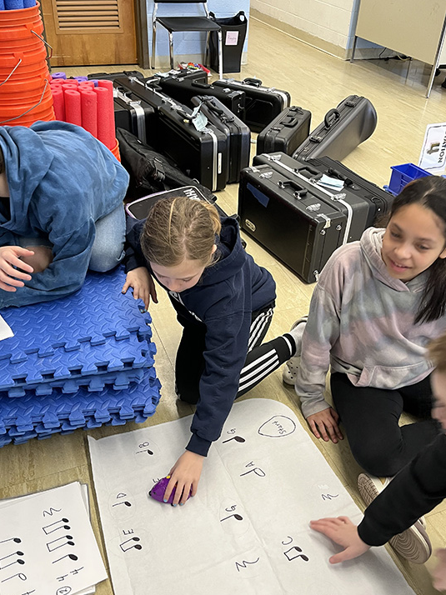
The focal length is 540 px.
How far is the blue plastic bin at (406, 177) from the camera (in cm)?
241.4
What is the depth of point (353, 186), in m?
2.084
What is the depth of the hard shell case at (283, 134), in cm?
262.7
